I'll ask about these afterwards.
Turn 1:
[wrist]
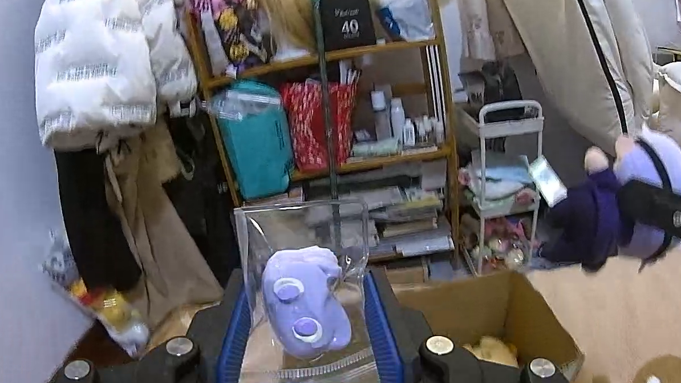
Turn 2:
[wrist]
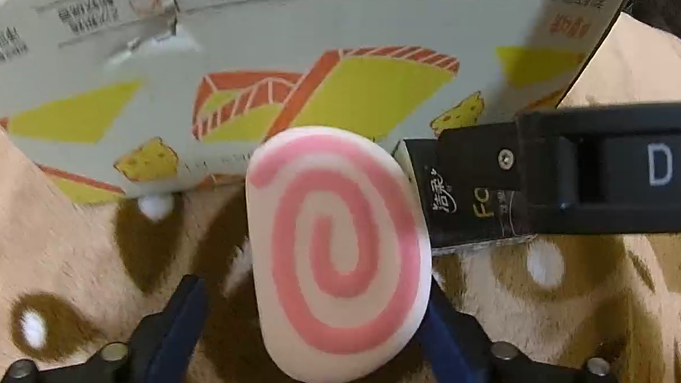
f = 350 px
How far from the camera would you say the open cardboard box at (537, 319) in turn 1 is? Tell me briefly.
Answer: It's about 266 millimetres away.
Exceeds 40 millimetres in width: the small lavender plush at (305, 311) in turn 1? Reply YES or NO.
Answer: NO.
